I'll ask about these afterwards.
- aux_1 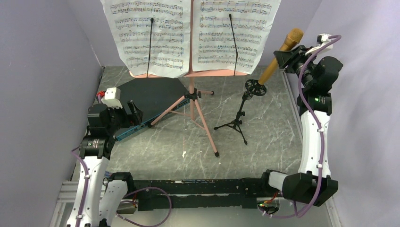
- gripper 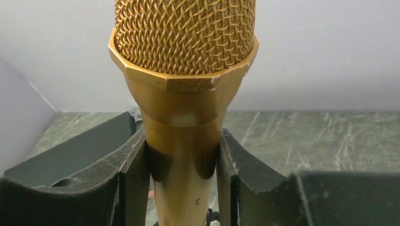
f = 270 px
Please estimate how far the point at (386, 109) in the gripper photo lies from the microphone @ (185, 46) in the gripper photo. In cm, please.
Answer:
64.8 centimetres
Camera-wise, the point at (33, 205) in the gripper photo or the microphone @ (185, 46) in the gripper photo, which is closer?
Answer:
the point at (33, 205) in the gripper photo
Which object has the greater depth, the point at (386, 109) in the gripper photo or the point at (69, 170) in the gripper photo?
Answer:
the point at (69, 170) in the gripper photo
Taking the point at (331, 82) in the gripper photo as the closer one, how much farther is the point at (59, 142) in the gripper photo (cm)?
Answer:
34.0 centimetres
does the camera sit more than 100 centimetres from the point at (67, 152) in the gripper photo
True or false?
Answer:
false
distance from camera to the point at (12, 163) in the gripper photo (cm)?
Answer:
90.2 centimetres
